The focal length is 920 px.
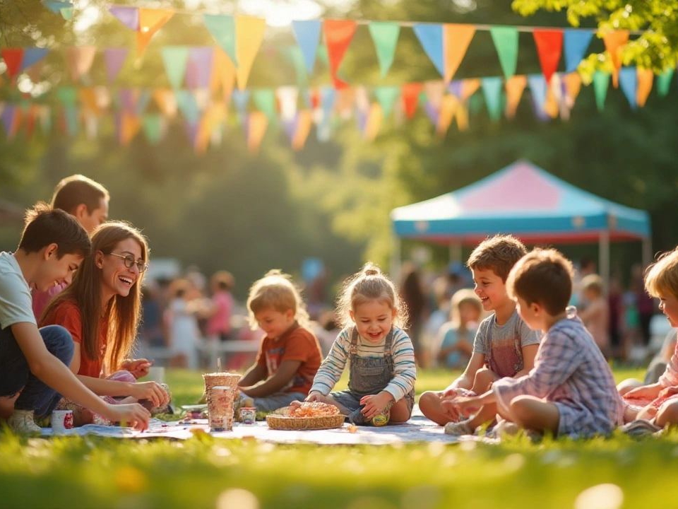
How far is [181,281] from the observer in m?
16.2

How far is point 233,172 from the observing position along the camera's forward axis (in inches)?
1759

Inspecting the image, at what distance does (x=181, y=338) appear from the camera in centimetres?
1605

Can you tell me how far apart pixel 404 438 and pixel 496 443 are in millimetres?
556

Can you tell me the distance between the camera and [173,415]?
567 cm

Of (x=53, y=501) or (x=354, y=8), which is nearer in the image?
(x=53, y=501)

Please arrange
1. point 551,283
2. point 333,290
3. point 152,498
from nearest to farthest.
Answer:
point 152,498
point 551,283
point 333,290

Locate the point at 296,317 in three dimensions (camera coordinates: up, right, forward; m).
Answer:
(-0.42, -0.28, 6.16)

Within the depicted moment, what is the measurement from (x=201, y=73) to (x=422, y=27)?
10.3ft

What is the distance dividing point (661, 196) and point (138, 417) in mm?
21468

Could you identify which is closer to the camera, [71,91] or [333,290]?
[71,91]

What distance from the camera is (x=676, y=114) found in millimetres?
23771

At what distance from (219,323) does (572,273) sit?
1284 cm

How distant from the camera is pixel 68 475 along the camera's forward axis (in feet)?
8.90

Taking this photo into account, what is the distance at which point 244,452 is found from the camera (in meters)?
3.39

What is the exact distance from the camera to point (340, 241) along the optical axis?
56386 mm

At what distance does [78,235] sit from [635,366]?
1163 centimetres

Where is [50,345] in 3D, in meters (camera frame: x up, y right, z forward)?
(-0.43, -1.37, 4.41)

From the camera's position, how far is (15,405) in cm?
463

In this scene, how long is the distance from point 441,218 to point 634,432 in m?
10.3

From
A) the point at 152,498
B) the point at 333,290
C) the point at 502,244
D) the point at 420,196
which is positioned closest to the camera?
the point at 152,498

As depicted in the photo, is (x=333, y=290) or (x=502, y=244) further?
(x=333, y=290)

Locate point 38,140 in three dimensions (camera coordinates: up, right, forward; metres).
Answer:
(3.07, -8.10, 25.07)
